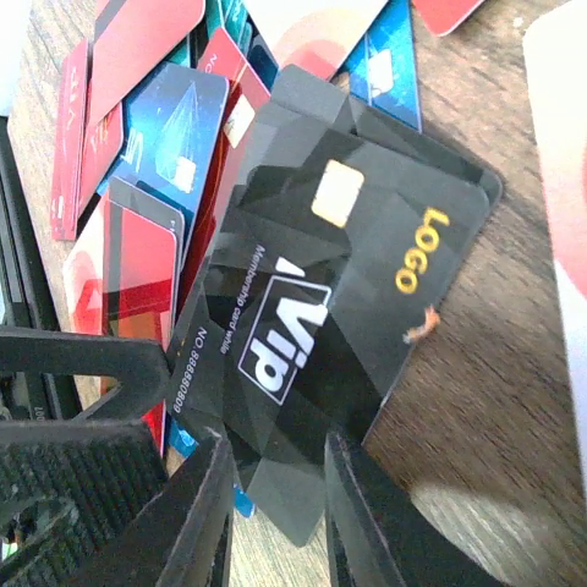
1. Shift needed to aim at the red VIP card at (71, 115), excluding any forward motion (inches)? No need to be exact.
4 left, 2 up
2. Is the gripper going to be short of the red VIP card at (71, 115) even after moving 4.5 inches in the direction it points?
yes
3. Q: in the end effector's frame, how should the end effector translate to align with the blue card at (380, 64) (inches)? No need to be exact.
1 right, 3 up
